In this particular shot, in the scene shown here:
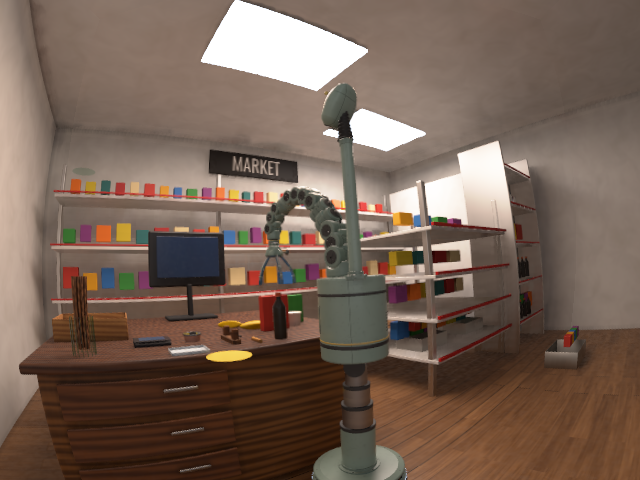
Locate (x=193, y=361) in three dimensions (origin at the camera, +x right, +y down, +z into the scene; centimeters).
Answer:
(-55.7, 53.5, 129.6)

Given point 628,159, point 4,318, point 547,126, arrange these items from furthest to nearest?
point 547,126
point 628,159
point 4,318

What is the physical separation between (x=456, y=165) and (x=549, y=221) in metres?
2.10

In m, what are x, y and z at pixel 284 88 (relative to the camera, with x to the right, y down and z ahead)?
(-0.417, -1.781, 3.541)

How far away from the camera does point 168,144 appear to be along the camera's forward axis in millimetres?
4404

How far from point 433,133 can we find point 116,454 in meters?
5.55

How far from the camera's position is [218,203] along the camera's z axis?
4029 mm

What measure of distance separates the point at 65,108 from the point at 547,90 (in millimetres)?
6306

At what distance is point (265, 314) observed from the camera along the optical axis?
1923 mm

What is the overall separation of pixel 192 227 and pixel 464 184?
12.720 feet

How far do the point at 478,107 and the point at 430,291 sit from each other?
299.3 cm

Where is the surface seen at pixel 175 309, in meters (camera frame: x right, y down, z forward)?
(-2.034, 0.978, 4.218)

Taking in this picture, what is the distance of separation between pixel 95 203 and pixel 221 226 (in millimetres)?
1930

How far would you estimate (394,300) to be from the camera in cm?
310.0

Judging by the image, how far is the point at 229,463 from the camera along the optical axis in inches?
53.59

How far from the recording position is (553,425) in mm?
1569

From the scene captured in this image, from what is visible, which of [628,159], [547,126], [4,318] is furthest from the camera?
[547,126]

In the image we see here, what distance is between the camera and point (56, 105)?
2893 millimetres

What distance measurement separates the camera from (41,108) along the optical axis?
2.54 metres

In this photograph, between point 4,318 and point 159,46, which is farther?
point 159,46

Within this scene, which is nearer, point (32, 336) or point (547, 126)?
point (32, 336)

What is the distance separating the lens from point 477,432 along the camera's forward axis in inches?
70.27
